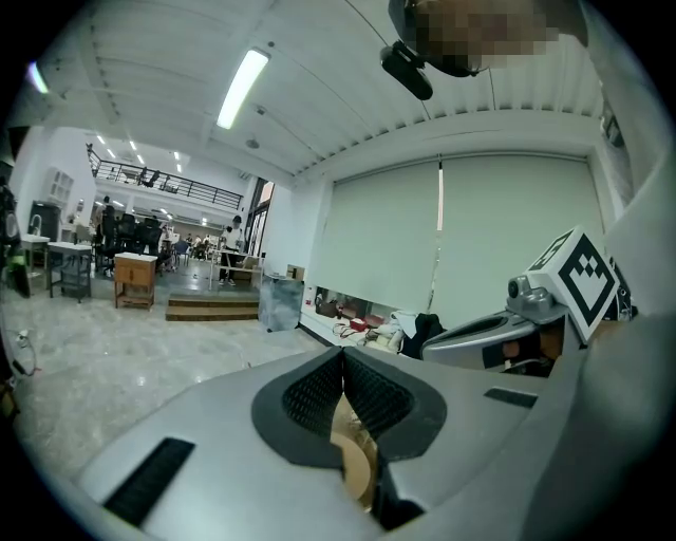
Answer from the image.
Given point x=453, y=346 and point x=402, y=259, the farther one from the lens is point x=402, y=259.
Comparing point x=453, y=180 with point x=373, y=192, the object at greater depth is point x=373, y=192.
Point x=374, y=147 and point x=237, y=235 are 10 ft apart.
